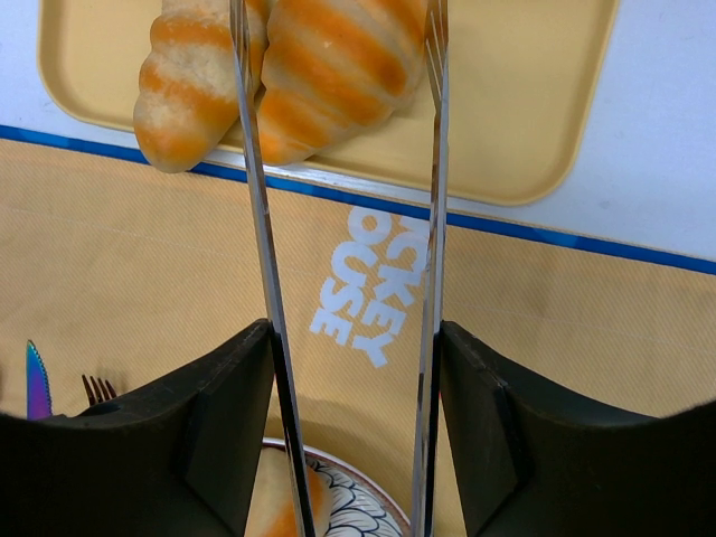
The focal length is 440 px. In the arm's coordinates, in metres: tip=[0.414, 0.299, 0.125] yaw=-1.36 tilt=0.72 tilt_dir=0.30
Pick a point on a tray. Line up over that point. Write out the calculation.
Tray: pixel (537, 112)
Going straight down, the gripper lands at: (372, 274)
Offset right in the picture ≈ 0.091 m
Offset up in the picture ≈ 0.090 m
Picture right, in the arm's axes = (cos(yaw), sin(yaw)) = (cos(-1.36), sin(-1.36)) = (0.209, -0.978)
Picture up, in the arm's axes = (-sin(yaw), cos(yaw)) = (0.978, 0.209)
Move = offset right × picture right + offset up × picture up = 0.091 × (0.209, -0.978) + 0.090 × (0.978, 0.209) = (0.107, -0.070) m
Goal = tip + move = (0.414, 0.299) + (0.107, -0.070) = (0.521, 0.229) m
Distance to move = √(0.107² + (-0.070)²) = 0.128 m
Lined up before moving (within 0.02 m)? 0.128 ≥ 0.02, so no
